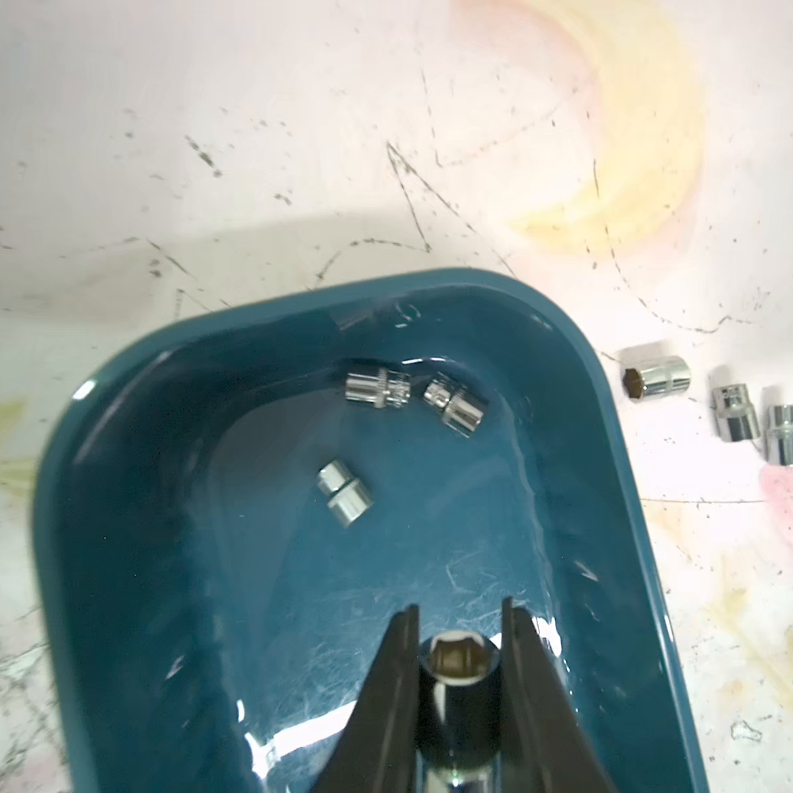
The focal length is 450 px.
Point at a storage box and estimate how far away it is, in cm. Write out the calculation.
Position in the image: (120, 550)
Endpoints: (45, 618), (643, 518)
Span in the image = √((643 - 45)² + (618 - 518)²) = 606 px
Actual span ≈ 16.8 cm
Depth = focal length × actual span / span in the image = 450 × 16.8 / 606 = 12.5 cm
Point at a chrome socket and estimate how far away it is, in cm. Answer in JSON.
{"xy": [458, 669], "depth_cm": 7.9}
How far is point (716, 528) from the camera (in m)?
0.23
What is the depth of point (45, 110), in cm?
17.8
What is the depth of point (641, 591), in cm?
14.6
